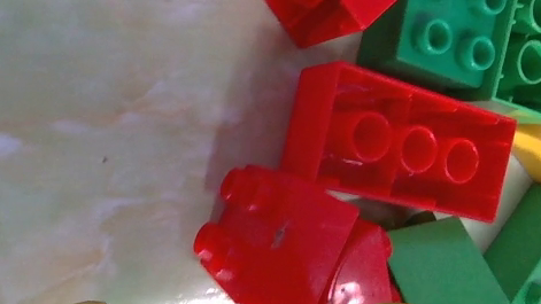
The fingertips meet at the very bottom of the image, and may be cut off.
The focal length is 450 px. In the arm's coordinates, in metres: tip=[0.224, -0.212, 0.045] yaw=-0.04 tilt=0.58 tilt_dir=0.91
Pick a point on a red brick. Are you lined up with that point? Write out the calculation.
Red brick: pixel (273, 242)
Going straight down, the gripper lands at: (227, 285)
Gap right in the picture ≈ 0.009 m
Gap up in the picture ≈ 0.010 m
Picture right, in the arm's axes = (cos(yaw), sin(yaw)) = (cos(-0.04), sin(-0.04)) = (0.999, -0.040)
Picture up, in the arm's axes = (-sin(yaw), cos(yaw)) = (0.040, 0.999)
Move = gap right × picture right + gap up × picture up = 0.009 × (0.999, -0.040) + 0.010 × (0.040, 0.999) = (0.009, 0.010) m
New position = tip + move = (0.224, -0.212) + (0.009, 0.010) = (0.233, -0.202) m
Distance to move = √(0.009² + 0.010²) = 0.013 m
Lined up (within 0.02 m)? 0.013 < 0.02, so yes
